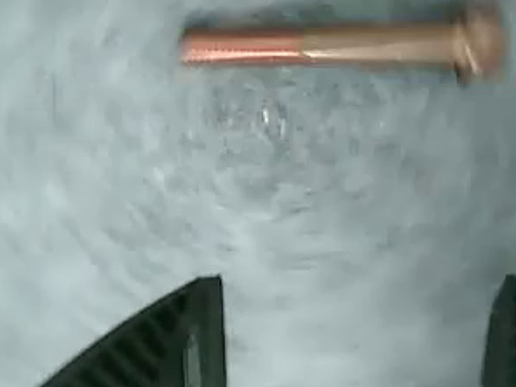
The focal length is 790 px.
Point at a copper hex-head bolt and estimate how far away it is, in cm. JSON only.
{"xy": [468, 44], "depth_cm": 16.4}
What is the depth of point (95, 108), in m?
0.17
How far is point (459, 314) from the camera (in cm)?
20.8
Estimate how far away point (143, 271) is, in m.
0.19
